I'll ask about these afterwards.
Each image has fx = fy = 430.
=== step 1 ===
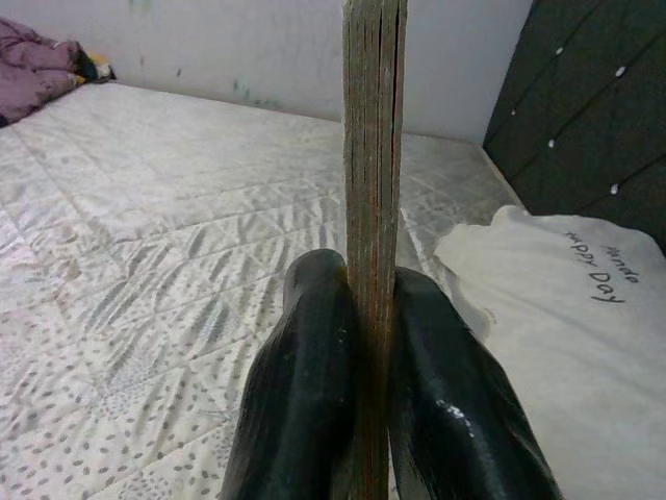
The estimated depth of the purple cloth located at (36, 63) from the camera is 118.9 cm.
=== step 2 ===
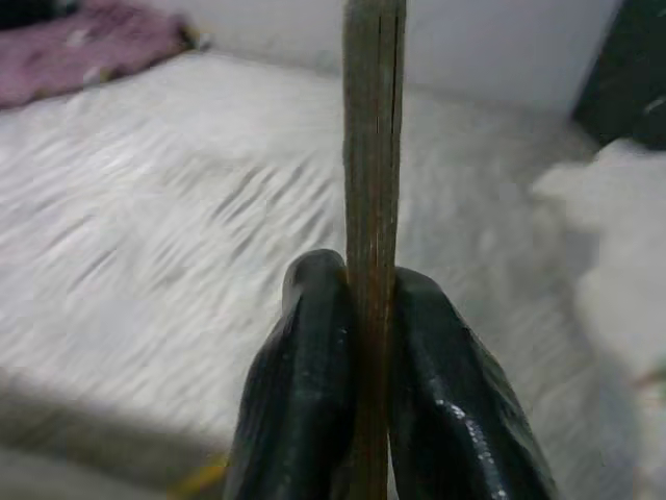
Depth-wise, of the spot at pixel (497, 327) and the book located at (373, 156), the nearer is the book located at (373, 156).
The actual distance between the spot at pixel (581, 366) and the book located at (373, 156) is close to 50.7 cm.
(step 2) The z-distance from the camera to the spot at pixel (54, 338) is 41.3 cm.
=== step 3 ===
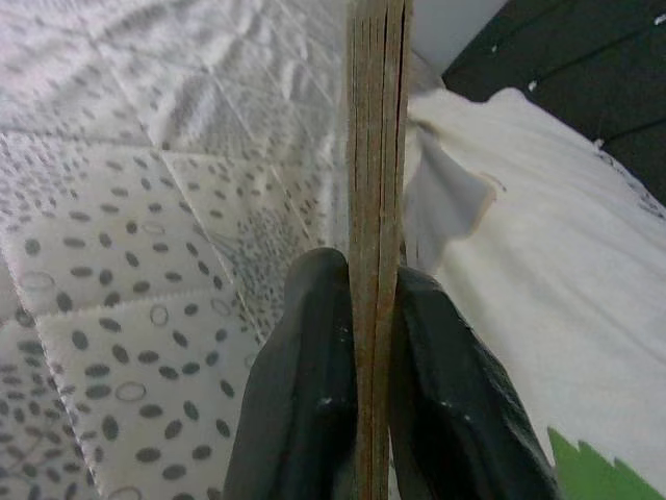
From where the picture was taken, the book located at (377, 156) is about 7.4 cm away.
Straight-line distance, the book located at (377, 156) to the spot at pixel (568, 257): 23.8 cm.
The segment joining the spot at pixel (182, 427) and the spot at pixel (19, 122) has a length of 17.1 cm.
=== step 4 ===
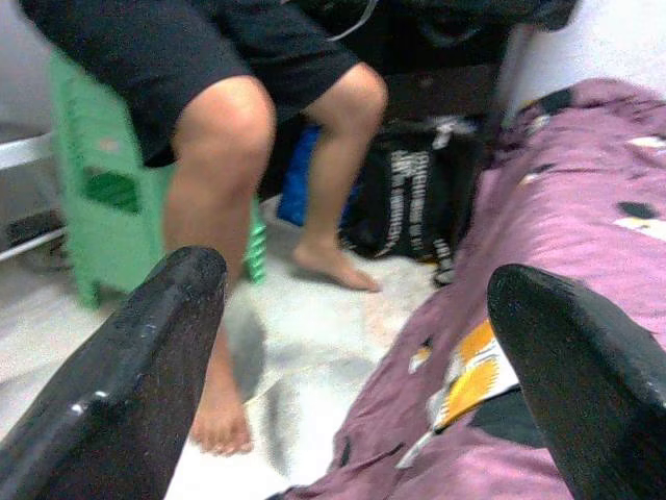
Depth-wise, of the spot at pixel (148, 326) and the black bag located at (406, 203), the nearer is the spot at pixel (148, 326).
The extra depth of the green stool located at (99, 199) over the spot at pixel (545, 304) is 78.7 cm.
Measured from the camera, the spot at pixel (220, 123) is 51.2 cm away.
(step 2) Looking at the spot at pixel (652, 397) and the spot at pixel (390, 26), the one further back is the spot at pixel (652, 397).
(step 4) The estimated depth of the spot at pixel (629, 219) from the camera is 59.6 cm.
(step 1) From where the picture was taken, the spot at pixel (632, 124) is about 71.2 cm away.
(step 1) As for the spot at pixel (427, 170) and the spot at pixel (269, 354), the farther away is the spot at pixel (427, 170).
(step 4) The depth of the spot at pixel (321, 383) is 83.4 cm.
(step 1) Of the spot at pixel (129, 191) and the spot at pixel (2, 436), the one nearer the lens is the spot at pixel (2, 436).
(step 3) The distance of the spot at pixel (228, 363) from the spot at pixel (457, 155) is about 29.0 cm.
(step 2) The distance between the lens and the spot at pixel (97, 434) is 35.5 cm.
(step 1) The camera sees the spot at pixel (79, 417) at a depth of 45.3 cm.
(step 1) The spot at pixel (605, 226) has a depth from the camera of 63.6 cm.
